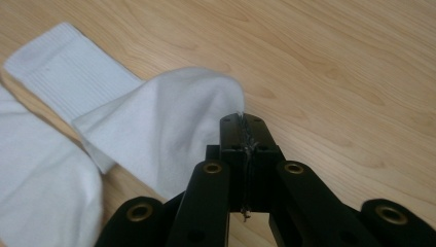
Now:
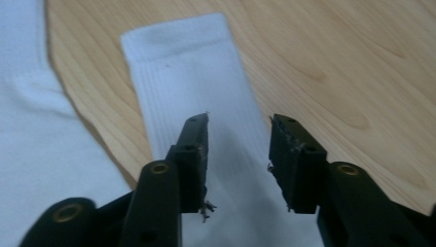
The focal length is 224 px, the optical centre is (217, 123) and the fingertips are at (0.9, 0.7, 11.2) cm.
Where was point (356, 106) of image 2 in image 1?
[221, 59]
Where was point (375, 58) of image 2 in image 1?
[229, 26]
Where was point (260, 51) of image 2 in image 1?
[149, 41]
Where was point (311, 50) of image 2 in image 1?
[184, 32]
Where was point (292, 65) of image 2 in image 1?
[173, 44]
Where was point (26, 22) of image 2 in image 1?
out of view
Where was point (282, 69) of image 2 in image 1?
[166, 48]
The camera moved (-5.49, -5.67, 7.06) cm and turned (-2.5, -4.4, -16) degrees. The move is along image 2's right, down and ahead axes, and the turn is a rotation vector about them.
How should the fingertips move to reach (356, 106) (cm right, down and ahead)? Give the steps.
Same point in image 1: (221, 59)
Lens distortion: small
Corrected for the turn = (221, 59) rotated by (2.5, 4.4, 16) degrees = (257, 54)
Disparity in x = 257 − 356 = -99 px
Pixels from centre = 257 − 217 = 40 px
Depth = (focal length × move right − pixels from centre × move ahead) / disparity = (224 × (-5.49) − 40 × 7.06) / (-99) = (-1229.76 − 282.4) / (-99) = -1512.16 / (-99) = 15.3 cm
Right of the camera = (x − centre x) × depth / focal length = (356 − 217) × 15.3 / 224 = 9.5 cm
Down from the camera = (y − centre y) × depth / focal length = (106 − 123) × 15.3 / 224 = -1.2 cm
From the fingertips = (right, down, depth) − fingertips = (9.5, -1.2, 15.3) − (0.9, 0.7, 11.2) = (8.6, -1.9, 4.1) cm
Would the fingertips close on that exact spot? no
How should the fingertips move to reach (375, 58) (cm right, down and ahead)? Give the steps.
Same point in image 1: (229, 26)
Lens distortion: small
Corrected for the turn = (229, 26) rotated by (2.5, 4.4, 16) degrees = (275, 23)
Disparity in x = 275 − 375 = -100 px
Pixels from centre = 275 − 217 = 58 px
Depth = (focal length × move right − pixels from centre × move ahead) / disparity = (224 × (-5.49) − 58 × 7.06) / (-100) = (-1229.76 − 409.48) / (-100) = -1639.24 / (-100) = 16.4 cm
Right of the camera = (x − centre x) × depth / focal length = (375 − 217) × 16.4 / 224 = 11.6 cm
Down from the camera = (y − centre y) × depth / focal length = (58 − 123) × 16.4 / 224 = -4.8 cm
From the fingertips = (right, down, depth) − fingertips = (11.6, -4.8, 16.4) − (0.9, 0.7, 11.2) = (10.7, -5.5, 5.2) cm
Would the fingertips close on that exact spot? no
